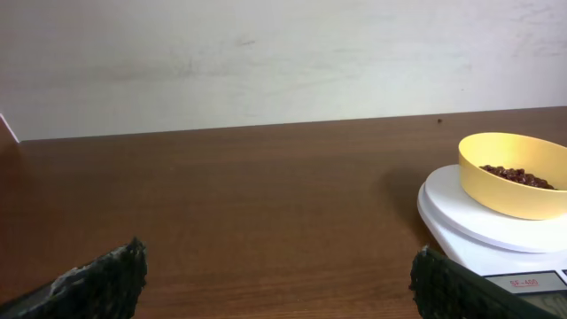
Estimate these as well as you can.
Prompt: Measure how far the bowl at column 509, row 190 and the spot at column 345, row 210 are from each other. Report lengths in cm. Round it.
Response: 17 cm or so.

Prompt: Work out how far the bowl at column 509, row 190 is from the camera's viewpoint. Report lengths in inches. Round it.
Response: Estimated at 10 in.

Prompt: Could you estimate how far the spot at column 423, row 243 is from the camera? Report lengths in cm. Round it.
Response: I'd say 31 cm.

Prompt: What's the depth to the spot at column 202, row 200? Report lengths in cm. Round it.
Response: Roughly 40 cm from the viewpoint.

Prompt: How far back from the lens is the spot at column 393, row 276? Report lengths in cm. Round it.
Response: It's roughly 28 cm from the lens.

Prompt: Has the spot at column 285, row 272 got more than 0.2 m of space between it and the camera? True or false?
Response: true

